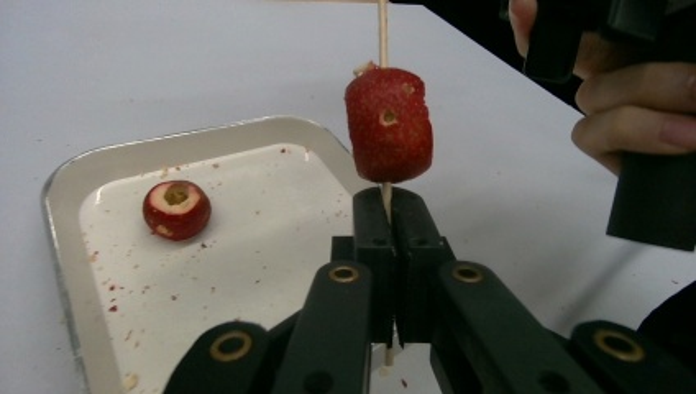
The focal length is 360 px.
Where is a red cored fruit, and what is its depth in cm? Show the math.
Location: (178, 209)
Opposite edges: (177, 181), (177, 240)
Size in the image = 240 - 181 = 59 px
True size ≈ 2.9 cm
Depth = focal length * true size / size in the image = 360 * 2.9 / 59 = 17.7 cm
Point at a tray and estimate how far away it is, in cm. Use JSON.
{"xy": [153, 289], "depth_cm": 15.2}
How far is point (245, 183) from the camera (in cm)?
20.6
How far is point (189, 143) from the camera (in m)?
0.202
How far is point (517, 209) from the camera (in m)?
0.255
